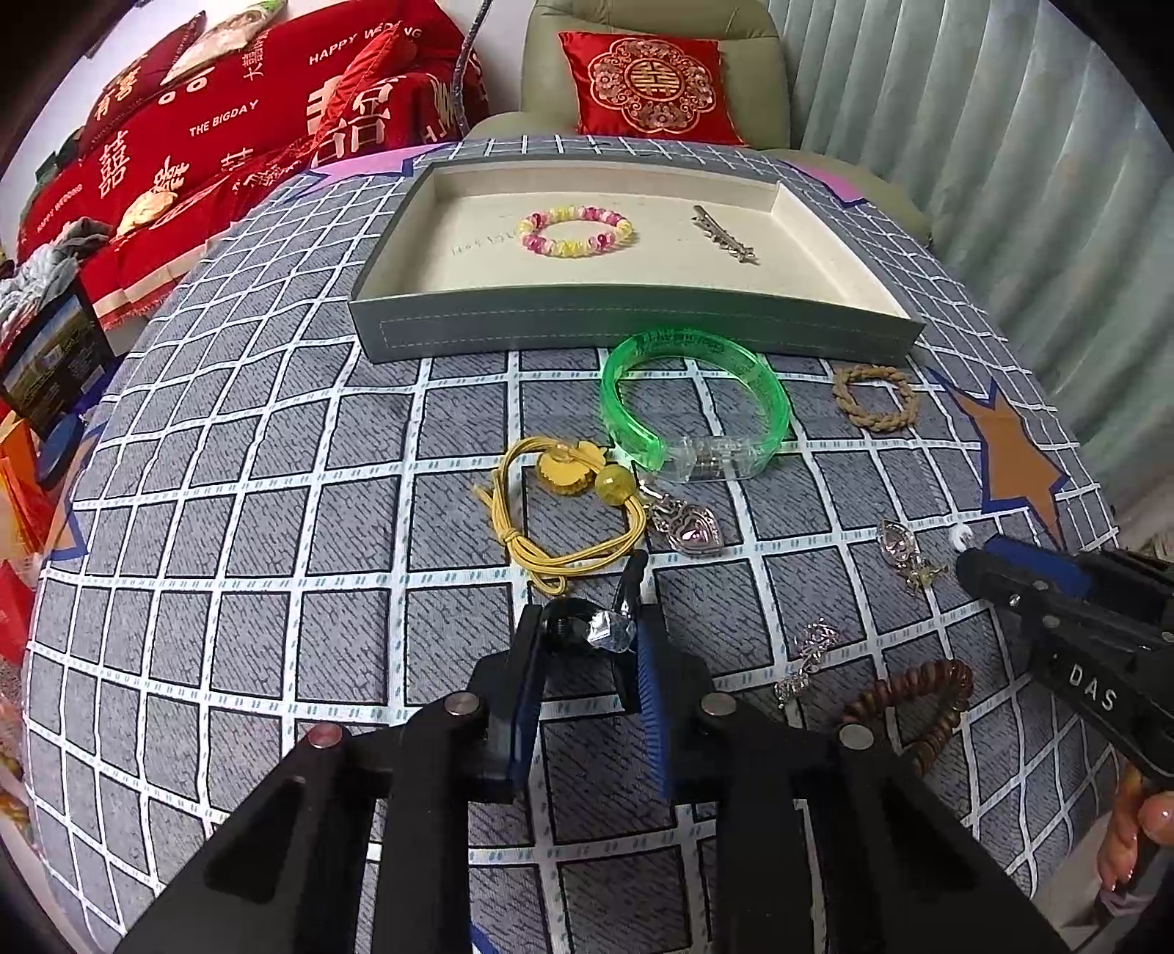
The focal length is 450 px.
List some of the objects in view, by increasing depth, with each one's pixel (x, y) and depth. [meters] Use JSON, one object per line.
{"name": "brown spiral hair tie", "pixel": [951, 680], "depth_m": 0.106}
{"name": "silver hair clip", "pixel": [819, 637], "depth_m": 0.132}
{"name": "silver hair clip", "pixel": [691, 529], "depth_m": 0.147}
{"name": "yellow hair tie", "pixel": [614, 483], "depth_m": 0.148}
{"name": "silver hair clip", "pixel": [899, 547], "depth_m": 0.150}
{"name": "green plastic bracelet", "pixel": [684, 459], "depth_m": 0.152}
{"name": "tan braided hair tie", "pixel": [843, 377], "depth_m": 0.195}
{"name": "pink yellow beaded bracelet", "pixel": [529, 227], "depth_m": 0.239}
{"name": "gray box tray", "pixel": [743, 259], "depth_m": 0.250}
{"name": "silver hair clip", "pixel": [702, 219], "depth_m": 0.281}

